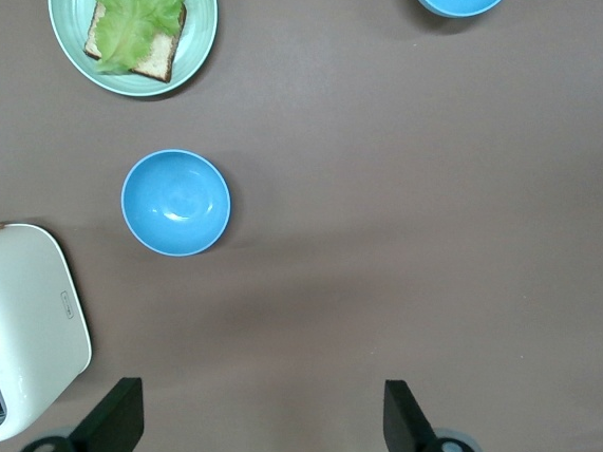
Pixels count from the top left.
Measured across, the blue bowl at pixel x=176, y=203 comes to 5.3 inches.
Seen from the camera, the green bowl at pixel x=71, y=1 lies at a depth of 19.5 inches.
